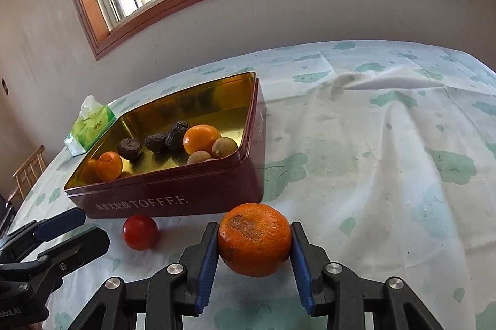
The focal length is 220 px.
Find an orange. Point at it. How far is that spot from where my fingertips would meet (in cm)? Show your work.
Where the fingertips would meet: pixel (256, 232), depth: about 12.9 cm
Orange: pixel (254, 232), depth: about 10.1 cm
Forward = object depth - fingertip depth = 10.1 - 12.9 = -2.8 cm
Right of the fingertips: about -0.1 cm
Down from the fingertips: about -0.8 cm
Straight-line distance = sqrt(forward^2 + right^2 + down^2) = sqrt((-2.8)^2 + (-0.1)^2 + (-0.8)^2) = 2.9 cm
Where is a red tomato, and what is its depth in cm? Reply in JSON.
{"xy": [140, 232], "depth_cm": 14.5}
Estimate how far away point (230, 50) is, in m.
0.638
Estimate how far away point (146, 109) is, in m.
0.297
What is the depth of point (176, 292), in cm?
6.8
